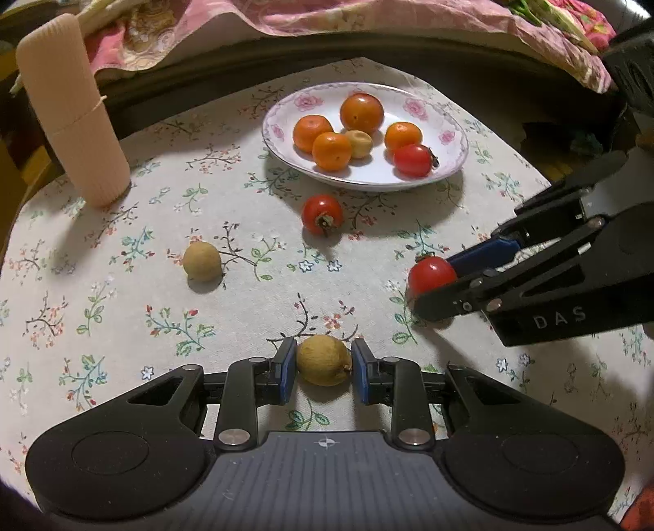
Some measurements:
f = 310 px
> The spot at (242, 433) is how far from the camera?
~0.061 metres
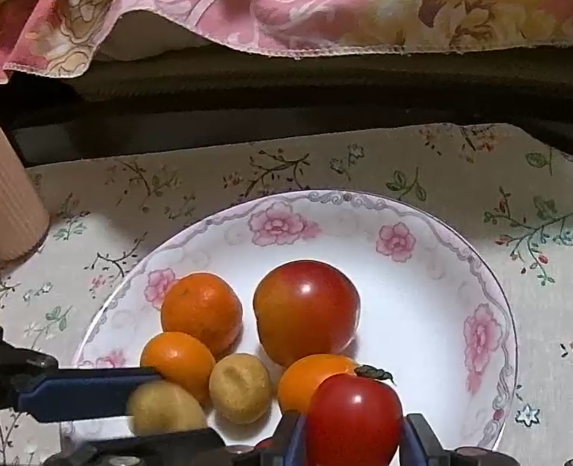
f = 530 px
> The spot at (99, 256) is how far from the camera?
~0.319 metres
